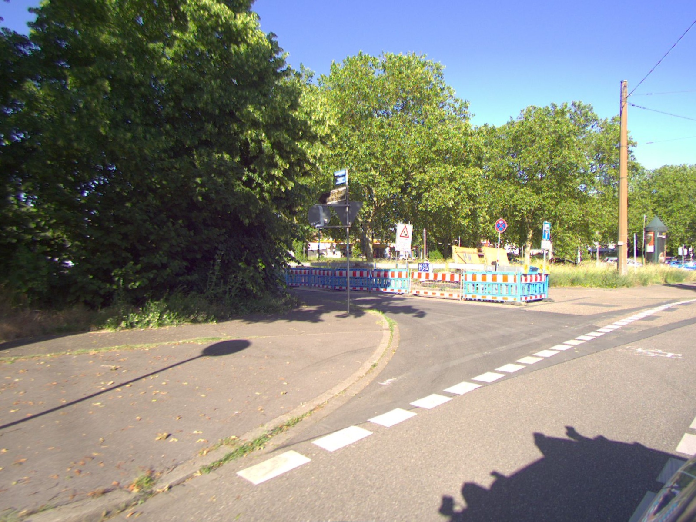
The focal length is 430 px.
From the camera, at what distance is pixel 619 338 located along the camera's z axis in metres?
8.23

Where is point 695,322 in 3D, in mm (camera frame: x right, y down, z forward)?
(8251, 1403, 10340)

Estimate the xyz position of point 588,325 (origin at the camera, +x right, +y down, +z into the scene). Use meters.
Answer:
(5.46, 1.41, 9.86)

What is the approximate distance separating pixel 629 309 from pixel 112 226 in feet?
46.0

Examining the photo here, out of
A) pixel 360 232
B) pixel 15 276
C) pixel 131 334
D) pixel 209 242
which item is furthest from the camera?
pixel 360 232

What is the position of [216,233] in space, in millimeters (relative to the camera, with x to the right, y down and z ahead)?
(-3113, -623, 10215)

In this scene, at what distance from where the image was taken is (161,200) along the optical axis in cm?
943

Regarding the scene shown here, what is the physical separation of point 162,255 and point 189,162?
262 cm

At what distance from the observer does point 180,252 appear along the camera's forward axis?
33.7 feet

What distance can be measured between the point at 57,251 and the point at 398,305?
30.2 feet

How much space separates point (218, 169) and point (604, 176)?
45391mm

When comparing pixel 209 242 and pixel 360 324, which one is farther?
pixel 209 242

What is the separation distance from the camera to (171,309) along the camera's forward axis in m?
8.32

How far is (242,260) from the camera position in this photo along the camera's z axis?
11544 millimetres

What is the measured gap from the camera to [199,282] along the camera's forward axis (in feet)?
33.7

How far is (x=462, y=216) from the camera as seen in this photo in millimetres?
28315

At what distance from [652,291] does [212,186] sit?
66.6 ft

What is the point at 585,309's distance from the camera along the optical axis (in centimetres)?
1298

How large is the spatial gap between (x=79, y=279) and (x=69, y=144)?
251cm

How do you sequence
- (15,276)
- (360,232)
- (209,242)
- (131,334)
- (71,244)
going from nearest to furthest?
(131,334) < (15,276) < (71,244) < (209,242) < (360,232)

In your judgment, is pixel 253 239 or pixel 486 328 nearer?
pixel 486 328

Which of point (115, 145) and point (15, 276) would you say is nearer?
point (15, 276)

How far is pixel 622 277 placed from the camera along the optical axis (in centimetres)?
2154
